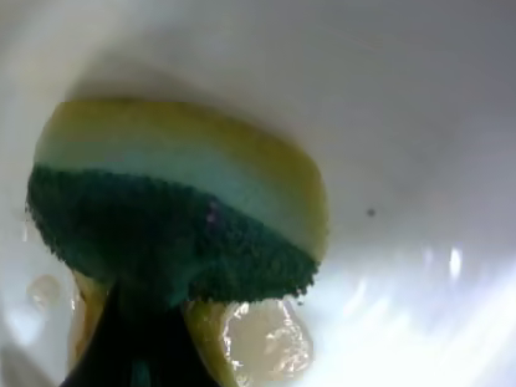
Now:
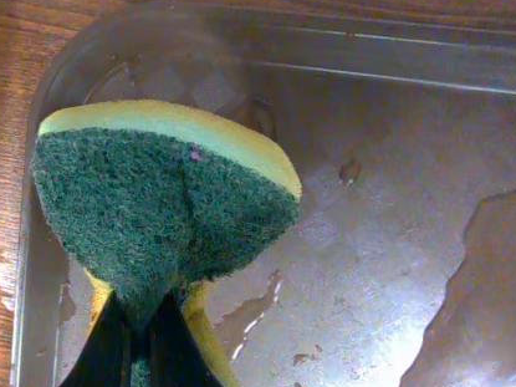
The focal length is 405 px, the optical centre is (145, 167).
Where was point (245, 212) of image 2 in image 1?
moved
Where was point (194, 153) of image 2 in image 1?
moved
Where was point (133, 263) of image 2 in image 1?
moved
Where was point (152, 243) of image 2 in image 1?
moved
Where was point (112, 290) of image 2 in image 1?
on the gripper
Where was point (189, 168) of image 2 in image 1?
moved
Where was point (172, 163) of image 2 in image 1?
moved
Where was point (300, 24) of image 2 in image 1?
out of view
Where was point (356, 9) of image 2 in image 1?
out of view
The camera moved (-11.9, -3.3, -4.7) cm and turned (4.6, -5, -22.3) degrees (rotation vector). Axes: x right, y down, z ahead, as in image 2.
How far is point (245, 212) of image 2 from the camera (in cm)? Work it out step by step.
In image 1: it moved, so can't triangulate
Estimated depth ≈ 8.0 cm
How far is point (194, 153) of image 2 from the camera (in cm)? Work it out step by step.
In image 1: it moved, so can't triangulate
Estimated depth ≈ 7.5 cm
